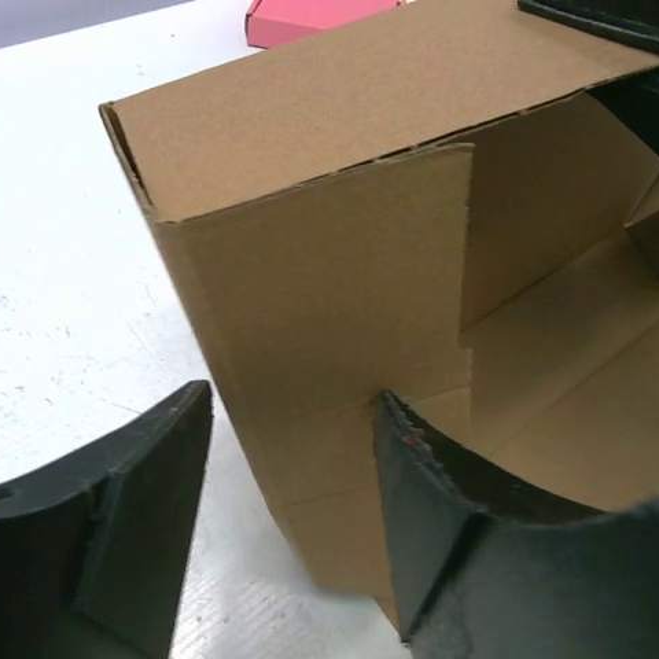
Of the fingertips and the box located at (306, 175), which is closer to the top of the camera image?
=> The box located at (306, 175) is closer to the top edge than the fingertips.
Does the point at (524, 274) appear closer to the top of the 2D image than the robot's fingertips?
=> Yes.
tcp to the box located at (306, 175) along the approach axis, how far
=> About 0.3 inches, forward only.
